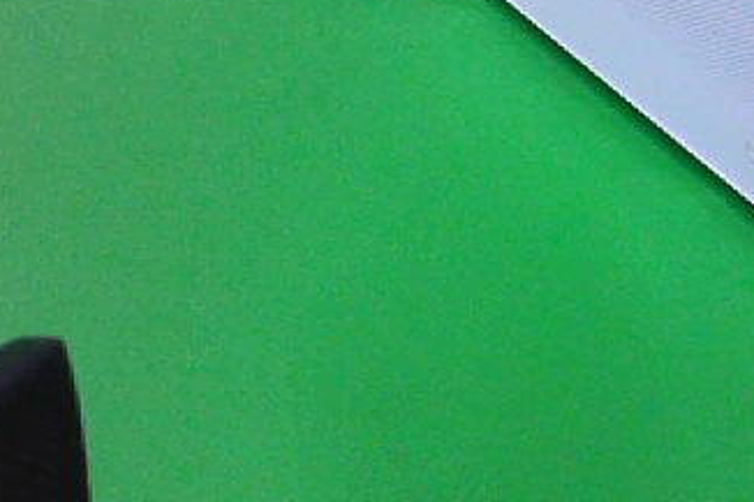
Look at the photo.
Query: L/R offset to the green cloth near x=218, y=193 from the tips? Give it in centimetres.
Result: 12.6 cm to the left to line up with the green cloth near x=218, y=193.
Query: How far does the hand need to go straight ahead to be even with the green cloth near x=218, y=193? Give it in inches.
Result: About 13.1 in along the axis.
